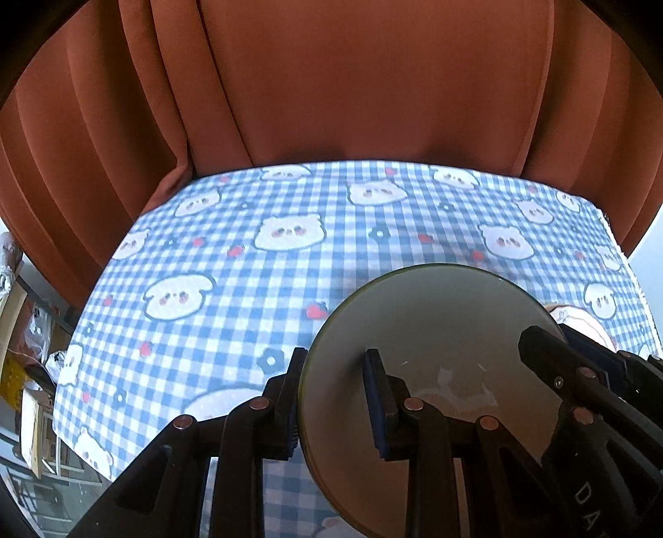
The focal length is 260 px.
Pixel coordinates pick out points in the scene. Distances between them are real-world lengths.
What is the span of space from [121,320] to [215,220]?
0.735 ft

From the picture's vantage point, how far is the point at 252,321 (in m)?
0.269

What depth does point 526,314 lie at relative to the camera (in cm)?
10.0

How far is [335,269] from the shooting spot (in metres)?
0.307

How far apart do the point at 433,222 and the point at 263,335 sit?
28.4cm

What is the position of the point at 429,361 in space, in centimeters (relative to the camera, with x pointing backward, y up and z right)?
(-12.6, -3.9, 5.2)

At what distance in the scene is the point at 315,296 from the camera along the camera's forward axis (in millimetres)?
285

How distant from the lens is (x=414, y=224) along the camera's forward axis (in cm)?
35.2

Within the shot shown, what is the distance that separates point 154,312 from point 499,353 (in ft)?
1.217

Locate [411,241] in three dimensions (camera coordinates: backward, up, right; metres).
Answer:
(-0.328, 0.065, 0.104)

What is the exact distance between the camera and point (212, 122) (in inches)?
14.34

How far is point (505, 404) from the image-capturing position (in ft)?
0.342

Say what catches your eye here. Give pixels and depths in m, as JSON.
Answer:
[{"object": "checked tablecloth", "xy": [249, 269], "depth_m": 0.315}]

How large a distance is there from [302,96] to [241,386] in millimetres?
454

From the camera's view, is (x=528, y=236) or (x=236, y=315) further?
(x=528, y=236)

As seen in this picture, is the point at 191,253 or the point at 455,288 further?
the point at 191,253

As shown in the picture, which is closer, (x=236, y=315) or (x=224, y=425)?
(x=224, y=425)

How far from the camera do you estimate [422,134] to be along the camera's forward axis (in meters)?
0.404
